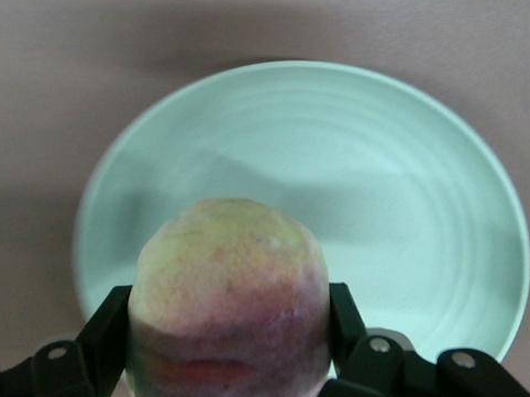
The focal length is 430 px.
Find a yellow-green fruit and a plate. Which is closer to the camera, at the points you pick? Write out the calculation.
Yellow-green fruit: at (230, 296), depth ≈ 12.5 cm
Plate: at (394, 164), depth ≈ 21.2 cm
Compare the depths: 12.5 < 21.2
Closer to the camera: yellow-green fruit
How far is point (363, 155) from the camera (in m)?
0.213
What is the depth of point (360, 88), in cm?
19.8
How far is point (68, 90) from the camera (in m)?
0.223
